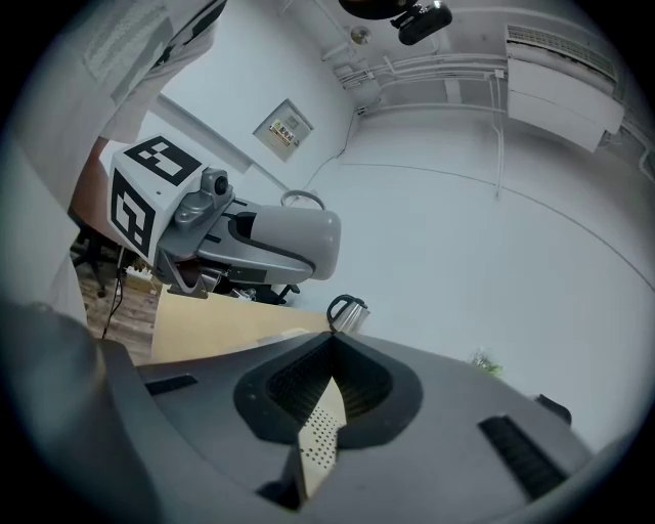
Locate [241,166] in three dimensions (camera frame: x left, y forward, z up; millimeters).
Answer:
(909, 1317, 961)

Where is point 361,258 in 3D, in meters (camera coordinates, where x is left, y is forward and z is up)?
(-0.254, 1.206, 0.012)

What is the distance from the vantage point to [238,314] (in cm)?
47.9

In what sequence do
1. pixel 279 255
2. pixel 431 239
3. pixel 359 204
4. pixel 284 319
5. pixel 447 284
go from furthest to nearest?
pixel 359 204
pixel 431 239
pixel 447 284
pixel 284 319
pixel 279 255

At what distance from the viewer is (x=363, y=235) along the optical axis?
1.265 metres

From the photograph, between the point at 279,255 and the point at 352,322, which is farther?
the point at 352,322

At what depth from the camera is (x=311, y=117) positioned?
1417 millimetres

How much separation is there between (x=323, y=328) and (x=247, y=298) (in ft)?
2.110

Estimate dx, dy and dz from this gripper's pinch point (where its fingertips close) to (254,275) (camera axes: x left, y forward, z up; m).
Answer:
(0.058, 0.019, 0.039)

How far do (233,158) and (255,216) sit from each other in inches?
67.16

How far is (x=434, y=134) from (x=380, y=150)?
1.996ft

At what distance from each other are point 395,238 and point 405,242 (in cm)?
8.2

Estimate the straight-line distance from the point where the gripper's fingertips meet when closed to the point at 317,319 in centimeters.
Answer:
76.8

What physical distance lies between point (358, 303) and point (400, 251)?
0.514 meters

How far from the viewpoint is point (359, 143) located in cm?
170.0

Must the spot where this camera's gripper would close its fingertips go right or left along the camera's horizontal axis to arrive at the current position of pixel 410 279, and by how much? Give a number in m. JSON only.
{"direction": "right", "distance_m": 0.541}

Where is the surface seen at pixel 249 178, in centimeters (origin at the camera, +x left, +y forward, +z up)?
(84.3, 140.6, 85.4)

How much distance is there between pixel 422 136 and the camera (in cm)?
120.8

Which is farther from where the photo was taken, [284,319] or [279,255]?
[284,319]

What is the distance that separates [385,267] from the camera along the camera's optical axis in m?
1.072

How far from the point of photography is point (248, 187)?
1442 millimetres

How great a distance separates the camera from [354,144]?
174.7cm

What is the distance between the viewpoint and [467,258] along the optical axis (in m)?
0.770

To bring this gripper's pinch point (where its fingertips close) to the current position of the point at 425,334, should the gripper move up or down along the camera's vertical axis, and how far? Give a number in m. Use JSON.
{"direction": "down", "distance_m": 0.387}

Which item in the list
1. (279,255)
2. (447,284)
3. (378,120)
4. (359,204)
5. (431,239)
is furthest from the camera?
(378,120)

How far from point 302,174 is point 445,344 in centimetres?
207.0

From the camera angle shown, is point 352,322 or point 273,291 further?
point 273,291
